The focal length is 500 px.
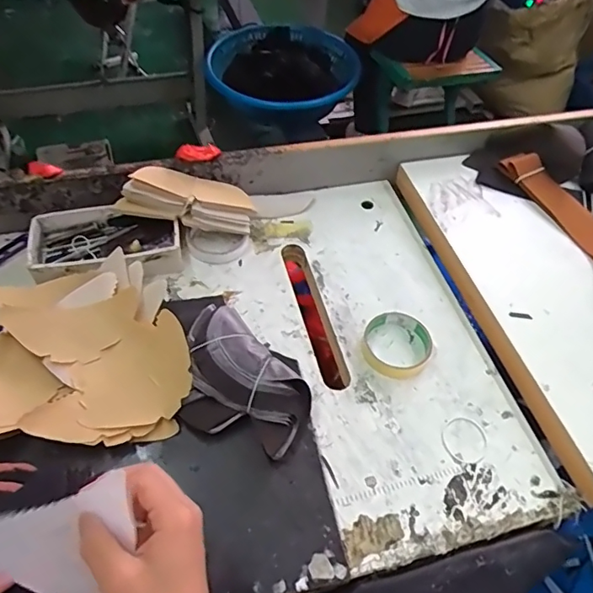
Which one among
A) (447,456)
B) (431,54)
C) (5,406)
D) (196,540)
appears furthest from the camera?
(431,54)

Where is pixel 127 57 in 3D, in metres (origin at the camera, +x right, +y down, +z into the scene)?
(-0.792, -1.120, 2.367)

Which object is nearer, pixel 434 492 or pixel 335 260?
pixel 434 492

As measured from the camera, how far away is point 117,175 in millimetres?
694

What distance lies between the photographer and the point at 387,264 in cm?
71.4

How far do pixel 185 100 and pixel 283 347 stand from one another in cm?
170.8

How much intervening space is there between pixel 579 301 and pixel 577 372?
0.371ft

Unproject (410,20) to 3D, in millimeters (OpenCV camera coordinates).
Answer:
(332, -802, 1468)

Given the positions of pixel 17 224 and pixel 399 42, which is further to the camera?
pixel 399 42

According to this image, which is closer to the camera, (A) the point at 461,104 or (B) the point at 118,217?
(B) the point at 118,217

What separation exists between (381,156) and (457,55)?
38.80 inches

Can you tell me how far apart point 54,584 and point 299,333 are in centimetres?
37.0

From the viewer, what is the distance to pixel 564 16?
191.2cm

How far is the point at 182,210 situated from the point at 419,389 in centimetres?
37.9

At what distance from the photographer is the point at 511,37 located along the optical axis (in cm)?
199.4

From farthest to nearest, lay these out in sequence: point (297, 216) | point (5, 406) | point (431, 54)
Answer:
1. point (431, 54)
2. point (297, 216)
3. point (5, 406)

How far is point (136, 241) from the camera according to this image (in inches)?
26.92

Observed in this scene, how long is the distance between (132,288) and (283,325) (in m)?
0.189

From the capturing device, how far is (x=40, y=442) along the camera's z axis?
498 mm

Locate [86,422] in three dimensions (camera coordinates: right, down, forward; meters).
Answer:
(-0.213, 0.128, 0.513)

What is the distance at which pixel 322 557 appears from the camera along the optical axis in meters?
0.466

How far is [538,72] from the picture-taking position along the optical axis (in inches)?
84.19

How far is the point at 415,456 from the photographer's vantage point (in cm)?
54.8
